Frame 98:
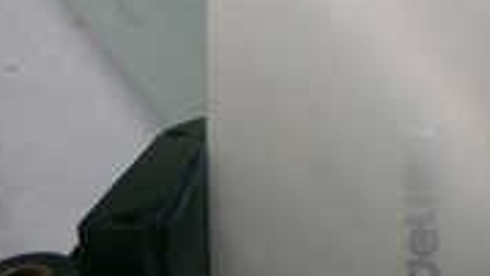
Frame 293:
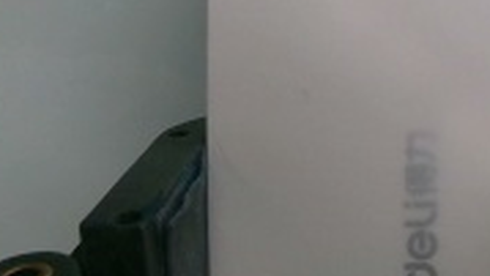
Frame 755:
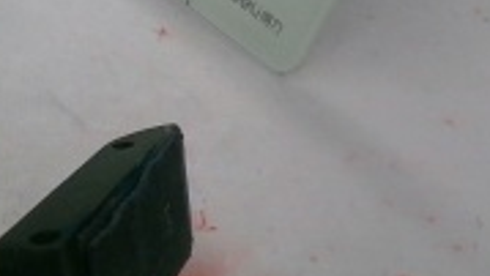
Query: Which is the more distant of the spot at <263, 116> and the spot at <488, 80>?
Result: the spot at <488, 80>
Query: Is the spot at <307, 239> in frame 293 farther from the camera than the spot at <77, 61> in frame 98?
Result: no
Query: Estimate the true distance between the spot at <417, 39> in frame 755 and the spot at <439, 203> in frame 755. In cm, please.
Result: 8.1cm
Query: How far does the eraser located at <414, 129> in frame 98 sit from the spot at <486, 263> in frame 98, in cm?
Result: 2.2cm
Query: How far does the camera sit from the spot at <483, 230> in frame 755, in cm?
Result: 17.4cm
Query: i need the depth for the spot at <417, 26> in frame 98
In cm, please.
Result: 8.3cm
